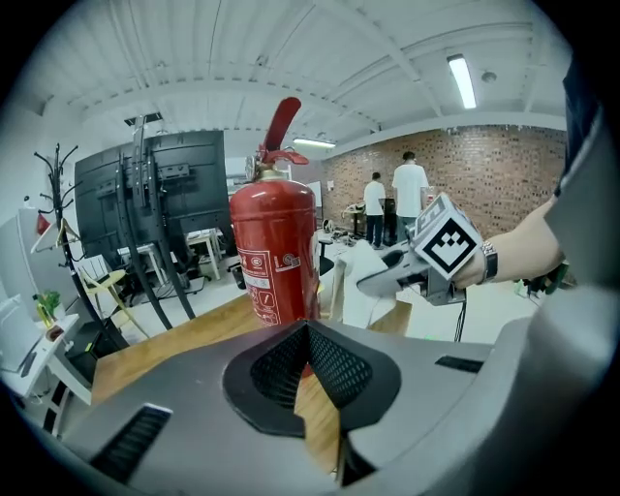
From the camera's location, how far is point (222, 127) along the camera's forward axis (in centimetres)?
233.7

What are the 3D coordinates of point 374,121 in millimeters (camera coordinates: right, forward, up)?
(1546, 2523, 2712)

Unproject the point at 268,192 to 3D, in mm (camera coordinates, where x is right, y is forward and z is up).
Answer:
(-42, 160, 58)

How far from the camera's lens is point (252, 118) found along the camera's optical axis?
2.29 metres

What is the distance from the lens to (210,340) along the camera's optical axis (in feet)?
1.17

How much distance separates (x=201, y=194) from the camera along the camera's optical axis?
2.674ft

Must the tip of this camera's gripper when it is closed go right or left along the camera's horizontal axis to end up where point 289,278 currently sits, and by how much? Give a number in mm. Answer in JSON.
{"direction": "left", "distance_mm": 29}

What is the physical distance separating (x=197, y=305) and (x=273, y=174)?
2115 mm

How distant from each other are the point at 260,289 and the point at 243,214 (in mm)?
101

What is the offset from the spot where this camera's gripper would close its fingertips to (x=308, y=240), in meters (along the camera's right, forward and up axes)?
(-0.004, 0.084, 0.056)

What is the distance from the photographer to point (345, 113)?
213.9cm

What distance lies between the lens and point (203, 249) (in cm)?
252.7

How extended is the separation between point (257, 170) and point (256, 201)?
5.8 cm

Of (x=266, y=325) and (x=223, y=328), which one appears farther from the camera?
(x=223, y=328)

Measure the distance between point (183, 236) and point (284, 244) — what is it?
86.57 inches

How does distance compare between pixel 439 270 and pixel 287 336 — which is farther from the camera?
pixel 439 270

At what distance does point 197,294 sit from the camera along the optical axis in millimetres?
1759

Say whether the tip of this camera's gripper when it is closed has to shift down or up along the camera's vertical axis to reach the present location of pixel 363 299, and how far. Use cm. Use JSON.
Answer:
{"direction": "down", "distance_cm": 4.4}

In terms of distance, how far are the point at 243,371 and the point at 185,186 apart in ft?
3.58

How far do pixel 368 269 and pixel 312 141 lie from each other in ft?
12.34

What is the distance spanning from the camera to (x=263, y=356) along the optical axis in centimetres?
6.1

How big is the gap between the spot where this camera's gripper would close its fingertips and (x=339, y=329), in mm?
27

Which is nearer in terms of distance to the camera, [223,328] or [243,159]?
[223,328]

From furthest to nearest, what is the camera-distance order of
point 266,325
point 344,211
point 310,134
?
point 344,211 → point 310,134 → point 266,325

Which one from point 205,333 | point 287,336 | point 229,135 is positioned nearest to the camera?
point 287,336

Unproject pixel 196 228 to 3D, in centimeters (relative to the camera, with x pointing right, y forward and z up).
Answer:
(-70.0, 81.3, 9.5)

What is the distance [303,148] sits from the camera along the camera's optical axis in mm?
3731
